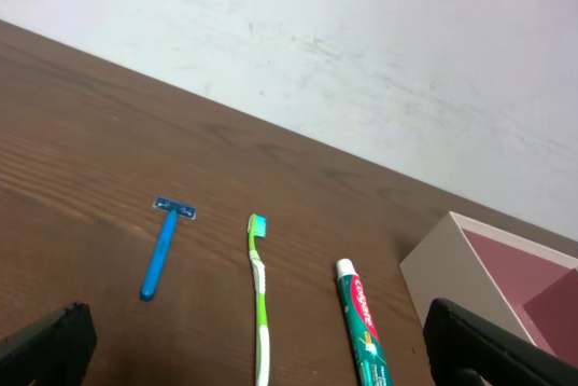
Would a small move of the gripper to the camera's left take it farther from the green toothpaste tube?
Yes

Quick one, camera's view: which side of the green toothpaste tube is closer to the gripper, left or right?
Left

